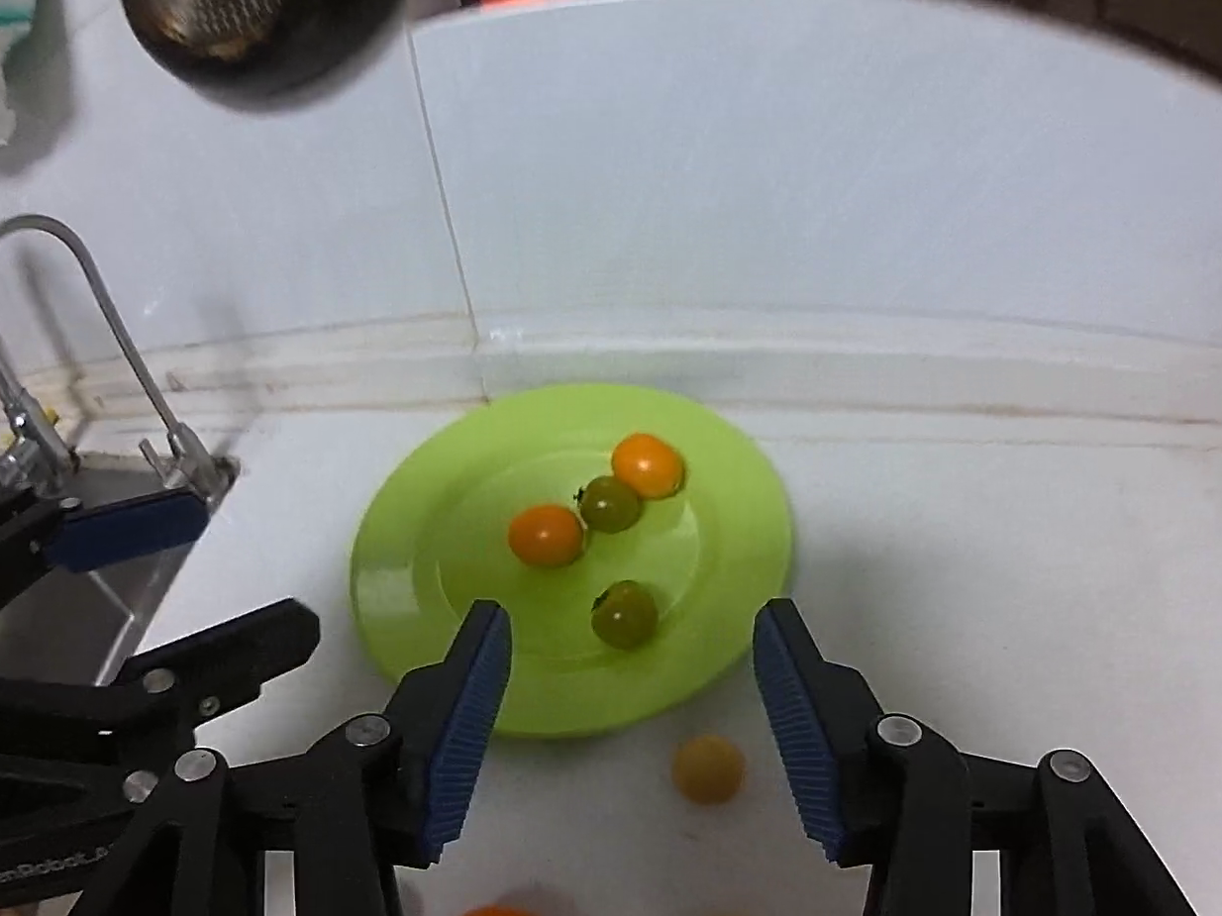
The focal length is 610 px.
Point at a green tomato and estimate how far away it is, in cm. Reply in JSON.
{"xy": [625, 610], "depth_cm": 24.4}
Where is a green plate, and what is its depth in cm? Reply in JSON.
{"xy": [708, 548], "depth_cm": 28.7}
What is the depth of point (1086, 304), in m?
0.303
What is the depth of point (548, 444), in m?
0.350
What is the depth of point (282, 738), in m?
0.230
